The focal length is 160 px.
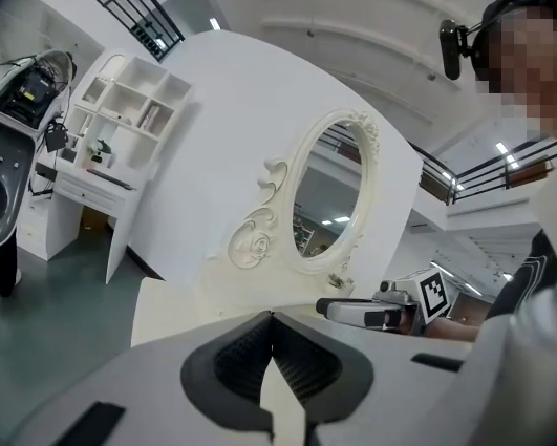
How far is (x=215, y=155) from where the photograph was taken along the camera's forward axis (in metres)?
1.283

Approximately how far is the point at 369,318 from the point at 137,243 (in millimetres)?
1905

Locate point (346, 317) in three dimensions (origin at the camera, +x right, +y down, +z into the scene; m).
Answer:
(0.083, 0.111, 0.163)

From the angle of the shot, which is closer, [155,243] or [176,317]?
[176,317]

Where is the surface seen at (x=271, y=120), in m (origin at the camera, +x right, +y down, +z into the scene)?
(-0.053, -0.904, 1.268)

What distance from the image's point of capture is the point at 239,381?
0.059 m

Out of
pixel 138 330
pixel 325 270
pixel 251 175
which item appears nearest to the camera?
pixel 138 330

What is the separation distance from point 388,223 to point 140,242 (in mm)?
2195

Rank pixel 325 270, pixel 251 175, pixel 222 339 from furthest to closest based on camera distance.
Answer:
pixel 251 175
pixel 325 270
pixel 222 339

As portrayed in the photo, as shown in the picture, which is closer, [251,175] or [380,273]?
[380,273]

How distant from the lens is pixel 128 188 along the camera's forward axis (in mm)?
1102

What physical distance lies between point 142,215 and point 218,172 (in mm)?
936

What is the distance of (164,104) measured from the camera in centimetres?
104.1

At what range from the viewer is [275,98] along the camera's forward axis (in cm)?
128.2

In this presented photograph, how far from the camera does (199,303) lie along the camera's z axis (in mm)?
318

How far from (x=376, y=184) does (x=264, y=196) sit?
2.052 ft

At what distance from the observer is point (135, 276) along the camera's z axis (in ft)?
3.684

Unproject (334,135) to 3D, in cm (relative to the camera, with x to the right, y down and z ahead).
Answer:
(116.7, -182.1, 304.4)

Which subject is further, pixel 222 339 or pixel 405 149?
pixel 405 149

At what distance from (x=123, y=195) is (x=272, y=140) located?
1.249 metres

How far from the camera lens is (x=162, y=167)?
131.7 centimetres

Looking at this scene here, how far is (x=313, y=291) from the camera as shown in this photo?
59.8 centimetres

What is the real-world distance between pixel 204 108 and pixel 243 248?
66.95 inches
